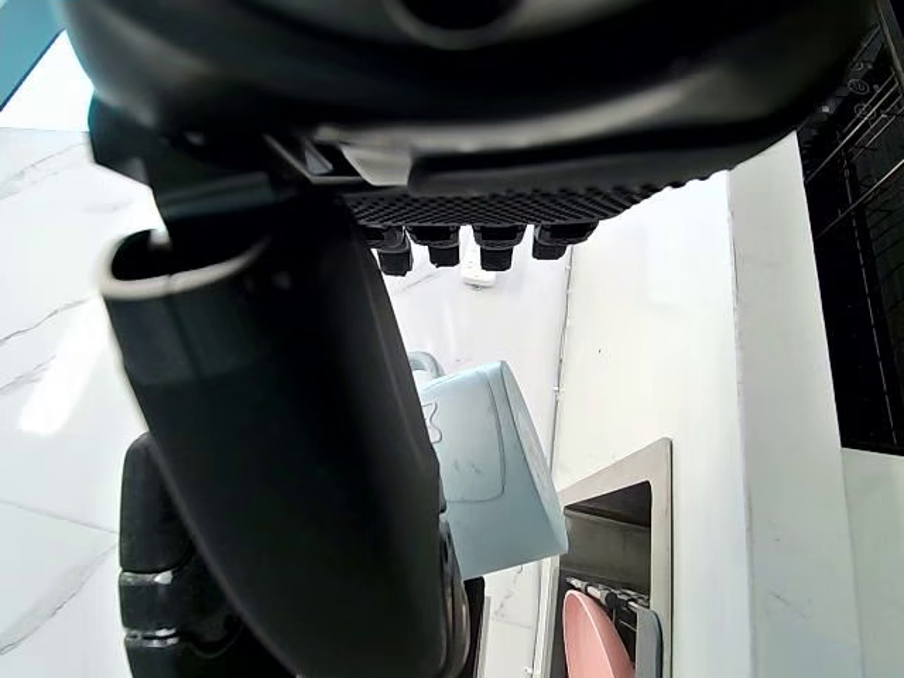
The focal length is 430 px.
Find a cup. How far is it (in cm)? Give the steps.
Location: (488, 466)
Edges: (470, 369), (518, 566)
Size in the image = √((518 − 470)² + (566 − 369)²) = 203 px
True size ≈ 7.7 cm
Distance = focal length × true size / size in the image = 430 × 7.7 / 203 = 16.3 cm
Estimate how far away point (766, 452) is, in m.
0.189
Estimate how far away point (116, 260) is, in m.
0.049
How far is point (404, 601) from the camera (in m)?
0.063
